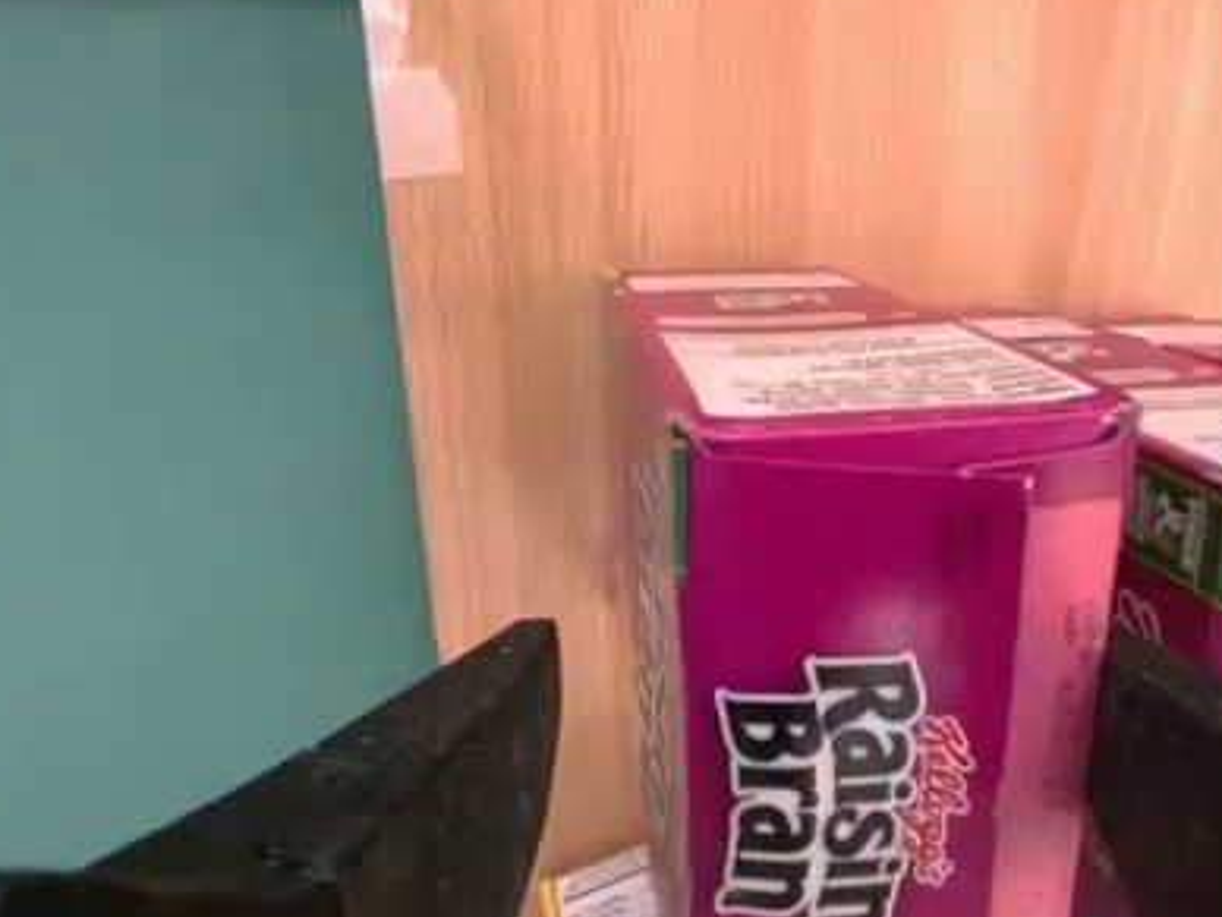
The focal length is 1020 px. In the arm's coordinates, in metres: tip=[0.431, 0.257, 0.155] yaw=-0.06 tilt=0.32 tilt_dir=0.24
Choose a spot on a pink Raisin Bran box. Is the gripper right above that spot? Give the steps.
Pink Raisin Bran box: pixel (880, 471)
Where the gripper would land: (818, 663)
Gap right in the picture: about -0.004 m
Gap up in the picture: about 0.026 m
Picture right, in the arm's axes = (cos(yaw), sin(yaw)) = (cos(-0.06), sin(-0.06)) = (0.998, -0.060)
Picture up, in the arm's axes = (-sin(yaw), cos(yaw)) = (0.060, 0.998)
Move = gap right * picture right + gap up * picture up = -0.004 * (0.998, -0.060) + 0.026 * (0.060, 0.998) = (-0.002, 0.026) m
New position = tip + move = (0.431, 0.257) + (-0.002, 0.026) = (0.429, 0.283) m
Length of the move = sqrt((-0.002)^2 + 0.026^2) = 0.026 m
Lined up (within 0.02 m)? 0.026 >= 0.02, so no
